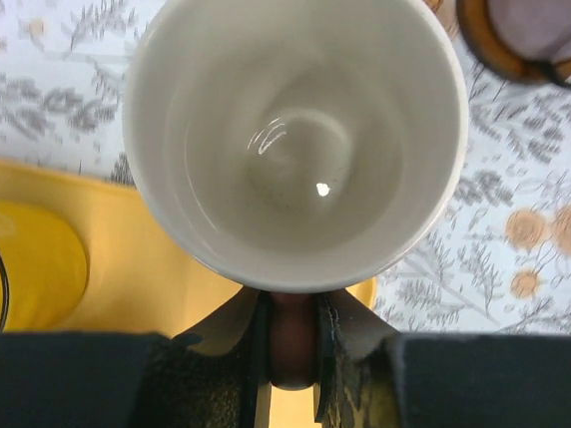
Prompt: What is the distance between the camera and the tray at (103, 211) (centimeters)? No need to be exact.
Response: Roughly 25 cm.

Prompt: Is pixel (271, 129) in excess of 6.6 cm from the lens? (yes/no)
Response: Yes.

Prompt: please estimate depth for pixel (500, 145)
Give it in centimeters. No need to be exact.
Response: The depth is 27 cm.

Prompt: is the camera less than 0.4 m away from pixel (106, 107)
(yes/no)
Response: Yes.

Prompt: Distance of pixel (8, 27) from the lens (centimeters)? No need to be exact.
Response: That's 26 cm.

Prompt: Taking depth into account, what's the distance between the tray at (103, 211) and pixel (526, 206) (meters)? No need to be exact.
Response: That's roughly 0.29 m.

